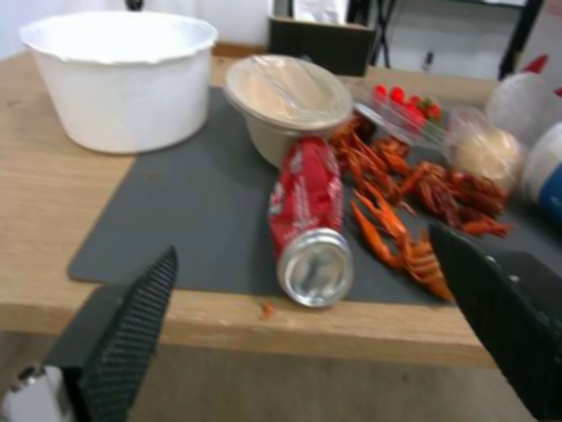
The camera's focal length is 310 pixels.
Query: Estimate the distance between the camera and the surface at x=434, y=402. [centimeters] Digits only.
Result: 102.2
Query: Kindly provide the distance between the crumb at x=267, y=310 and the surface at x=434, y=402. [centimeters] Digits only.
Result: 104.5
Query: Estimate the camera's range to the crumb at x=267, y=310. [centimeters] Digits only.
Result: 22.6
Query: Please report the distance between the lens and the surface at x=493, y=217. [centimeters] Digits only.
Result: 34.1
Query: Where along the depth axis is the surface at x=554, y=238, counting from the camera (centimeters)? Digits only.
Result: 33.0
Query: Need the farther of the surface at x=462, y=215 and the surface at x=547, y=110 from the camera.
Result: surface at x=547, y=110
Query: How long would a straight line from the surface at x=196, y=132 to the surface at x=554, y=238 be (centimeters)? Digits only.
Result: 43.2
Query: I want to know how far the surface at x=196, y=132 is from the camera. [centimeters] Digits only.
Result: 42.2
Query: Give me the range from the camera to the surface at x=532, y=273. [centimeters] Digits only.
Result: 8.1
